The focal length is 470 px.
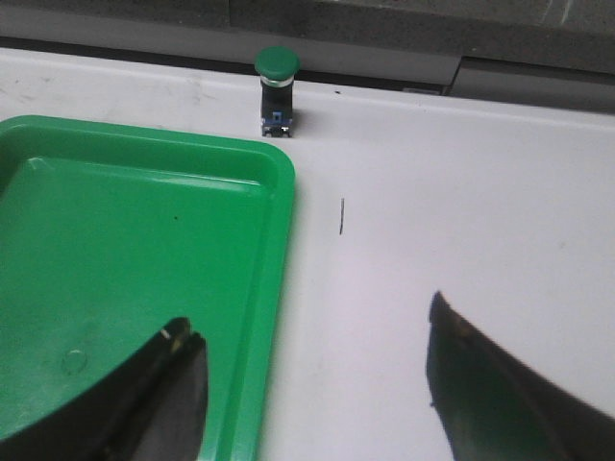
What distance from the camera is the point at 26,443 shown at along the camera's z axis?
6.5 centimetres

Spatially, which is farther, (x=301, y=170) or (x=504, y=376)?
(x=301, y=170)

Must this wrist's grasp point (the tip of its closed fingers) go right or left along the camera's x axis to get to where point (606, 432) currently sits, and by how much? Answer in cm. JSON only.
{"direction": "right", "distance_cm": 3.8}

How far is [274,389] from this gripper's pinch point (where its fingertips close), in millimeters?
221

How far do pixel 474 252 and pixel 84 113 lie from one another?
377 millimetres

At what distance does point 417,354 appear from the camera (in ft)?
1.120

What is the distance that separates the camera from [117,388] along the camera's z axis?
81 millimetres

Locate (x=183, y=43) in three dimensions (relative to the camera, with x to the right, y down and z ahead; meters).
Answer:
(-0.123, -0.179, 0.484)

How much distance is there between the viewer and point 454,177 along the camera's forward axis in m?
0.438

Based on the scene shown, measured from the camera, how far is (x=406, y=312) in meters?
0.359

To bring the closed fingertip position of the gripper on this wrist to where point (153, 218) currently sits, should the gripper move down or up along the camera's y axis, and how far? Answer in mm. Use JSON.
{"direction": "up", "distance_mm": 33}

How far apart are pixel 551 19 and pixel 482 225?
0.193 m

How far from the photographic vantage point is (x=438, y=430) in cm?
31.3

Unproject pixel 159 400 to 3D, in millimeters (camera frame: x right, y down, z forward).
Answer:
(-26, 33, 86)

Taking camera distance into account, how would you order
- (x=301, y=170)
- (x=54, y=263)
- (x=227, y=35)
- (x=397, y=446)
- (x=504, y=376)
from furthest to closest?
(x=227, y=35)
(x=301, y=170)
(x=54, y=263)
(x=397, y=446)
(x=504, y=376)

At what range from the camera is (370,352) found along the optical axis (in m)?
0.339

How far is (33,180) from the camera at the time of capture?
404 mm

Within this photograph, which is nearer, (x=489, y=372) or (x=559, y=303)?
(x=489, y=372)

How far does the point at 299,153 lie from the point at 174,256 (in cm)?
15.2

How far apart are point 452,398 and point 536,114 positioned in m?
0.467

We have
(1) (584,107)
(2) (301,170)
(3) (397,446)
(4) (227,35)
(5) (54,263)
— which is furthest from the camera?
(1) (584,107)

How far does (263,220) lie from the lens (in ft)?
1.297

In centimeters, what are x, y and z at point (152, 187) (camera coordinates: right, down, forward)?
(-13.0, -2.7, 40.7)

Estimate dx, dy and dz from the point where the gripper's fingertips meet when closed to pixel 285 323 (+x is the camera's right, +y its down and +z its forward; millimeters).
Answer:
(-17, 44, 231)

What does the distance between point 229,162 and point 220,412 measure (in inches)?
7.86

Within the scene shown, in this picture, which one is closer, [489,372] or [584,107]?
[489,372]

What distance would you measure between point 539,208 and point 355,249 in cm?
17.4
